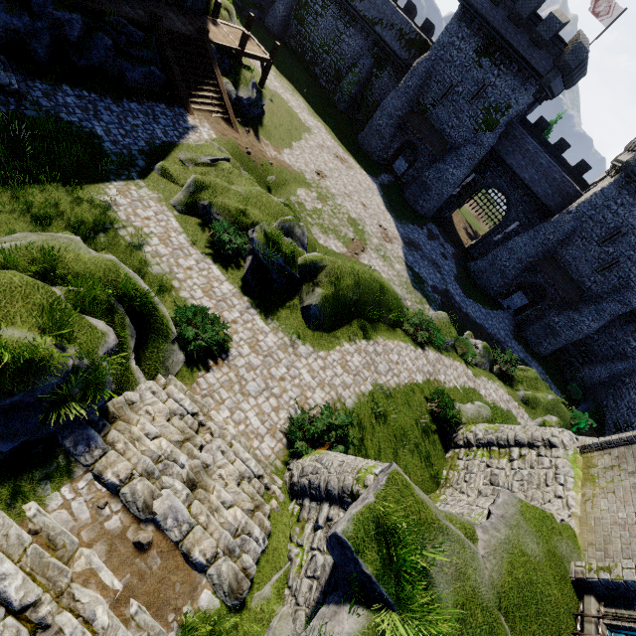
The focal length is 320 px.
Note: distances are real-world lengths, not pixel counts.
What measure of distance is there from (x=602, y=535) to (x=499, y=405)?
11669 mm

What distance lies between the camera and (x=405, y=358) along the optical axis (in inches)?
623

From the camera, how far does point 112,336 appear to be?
274 inches

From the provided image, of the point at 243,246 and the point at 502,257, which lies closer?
the point at 243,246

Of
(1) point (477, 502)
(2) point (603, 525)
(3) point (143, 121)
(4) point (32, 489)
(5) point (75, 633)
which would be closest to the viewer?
(5) point (75, 633)

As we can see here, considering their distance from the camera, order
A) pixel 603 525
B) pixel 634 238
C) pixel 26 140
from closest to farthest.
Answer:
pixel 603 525, pixel 26 140, pixel 634 238

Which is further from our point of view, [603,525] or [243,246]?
[243,246]

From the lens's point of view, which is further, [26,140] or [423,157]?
[423,157]

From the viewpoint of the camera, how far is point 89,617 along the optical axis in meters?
4.87

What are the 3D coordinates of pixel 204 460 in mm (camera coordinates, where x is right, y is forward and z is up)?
(-2784, 7781, -3489)

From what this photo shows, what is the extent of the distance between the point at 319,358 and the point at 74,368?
27.5ft

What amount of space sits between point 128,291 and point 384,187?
102 feet

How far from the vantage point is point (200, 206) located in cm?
1405

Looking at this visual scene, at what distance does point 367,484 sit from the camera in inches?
284

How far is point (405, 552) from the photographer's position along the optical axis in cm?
538

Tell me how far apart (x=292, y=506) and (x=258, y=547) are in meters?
1.70

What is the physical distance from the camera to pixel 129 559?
18.4 feet

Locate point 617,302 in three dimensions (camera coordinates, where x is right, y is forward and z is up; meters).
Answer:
(27.21, 28.88, 1.40)

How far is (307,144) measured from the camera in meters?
28.5

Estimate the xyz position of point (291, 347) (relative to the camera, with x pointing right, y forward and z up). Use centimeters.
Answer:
(-104, 1250, -115)

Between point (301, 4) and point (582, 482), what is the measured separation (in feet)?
171

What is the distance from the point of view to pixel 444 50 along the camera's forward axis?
29375mm

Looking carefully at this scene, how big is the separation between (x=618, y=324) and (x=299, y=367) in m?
35.9
